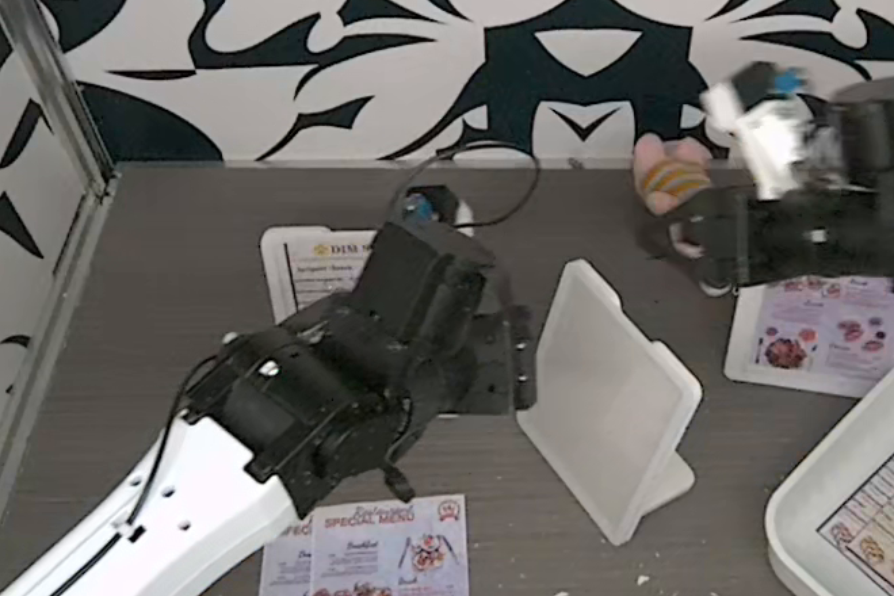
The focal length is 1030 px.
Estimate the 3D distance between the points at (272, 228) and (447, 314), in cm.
40.7
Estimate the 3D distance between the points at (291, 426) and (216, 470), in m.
0.039
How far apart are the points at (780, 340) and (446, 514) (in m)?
0.362
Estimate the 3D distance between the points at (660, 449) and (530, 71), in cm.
51.7
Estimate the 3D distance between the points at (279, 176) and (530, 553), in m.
0.586
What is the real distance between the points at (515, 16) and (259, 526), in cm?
76.2
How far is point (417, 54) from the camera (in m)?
1.154
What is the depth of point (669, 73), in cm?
117.4
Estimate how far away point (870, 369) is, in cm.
99.9
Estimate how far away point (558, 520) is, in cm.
94.5
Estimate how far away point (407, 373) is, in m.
0.547
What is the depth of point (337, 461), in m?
0.495
